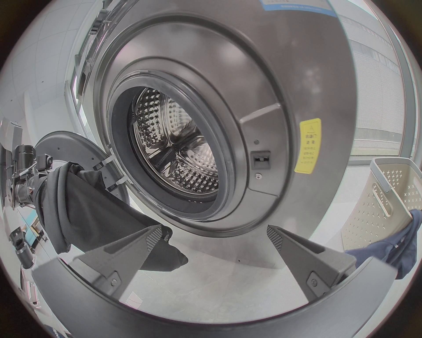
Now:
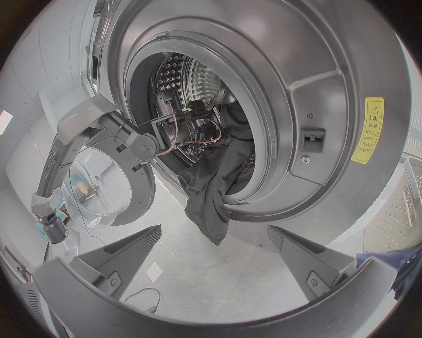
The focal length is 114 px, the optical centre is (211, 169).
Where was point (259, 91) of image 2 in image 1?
[216, 125]
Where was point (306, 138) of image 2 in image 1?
[256, 159]
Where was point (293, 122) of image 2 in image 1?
[244, 148]
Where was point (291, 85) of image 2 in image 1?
[241, 119]
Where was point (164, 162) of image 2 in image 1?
[139, 183]
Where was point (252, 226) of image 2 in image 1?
[226, 241]
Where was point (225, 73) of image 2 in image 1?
[191, 111]
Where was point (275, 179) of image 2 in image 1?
[237, 195]
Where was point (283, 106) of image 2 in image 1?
[235, 136]
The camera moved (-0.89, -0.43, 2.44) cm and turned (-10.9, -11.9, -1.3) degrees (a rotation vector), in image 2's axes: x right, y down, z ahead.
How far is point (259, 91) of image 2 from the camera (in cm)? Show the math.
Same point in image 1: (216, 125)
Lens distortion: too large to triangulate
Depth ~ 7.6 cm
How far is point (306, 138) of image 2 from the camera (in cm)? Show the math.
Same point in image 1: (256, 159)
Lens distortion: too large to triangulate
Depth ~ 8.1 cm
